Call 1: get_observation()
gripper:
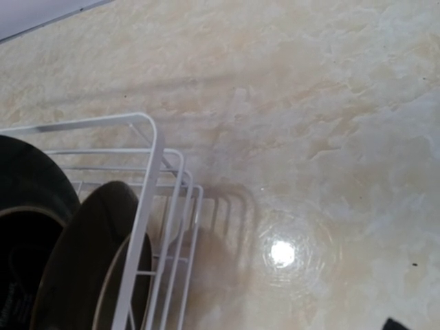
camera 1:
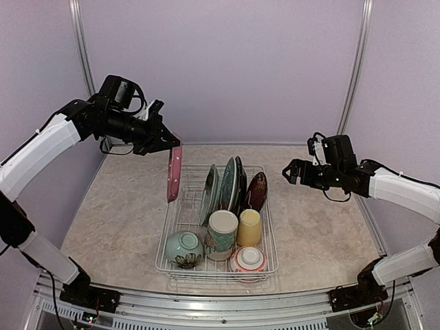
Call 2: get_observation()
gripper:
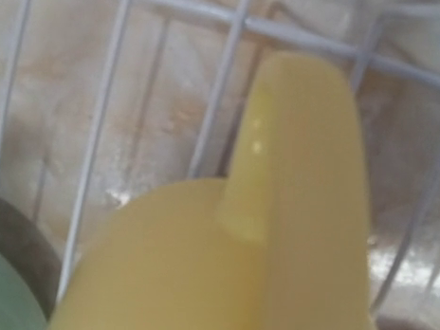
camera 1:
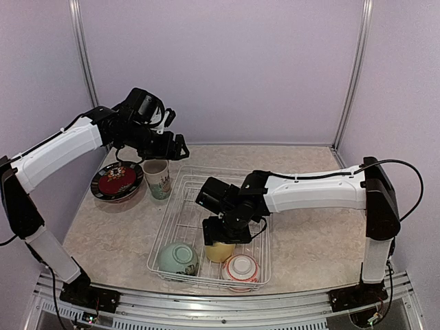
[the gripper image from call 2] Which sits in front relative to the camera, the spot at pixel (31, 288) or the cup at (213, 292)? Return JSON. {"answer": "cup at (213, 292)"}
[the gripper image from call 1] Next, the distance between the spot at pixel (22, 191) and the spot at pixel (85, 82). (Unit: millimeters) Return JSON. {"answer_mm": 274}
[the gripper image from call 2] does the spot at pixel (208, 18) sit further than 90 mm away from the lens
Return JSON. {"answer": true}
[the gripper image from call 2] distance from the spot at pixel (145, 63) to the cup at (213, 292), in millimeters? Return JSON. {"answer_mm": 86}
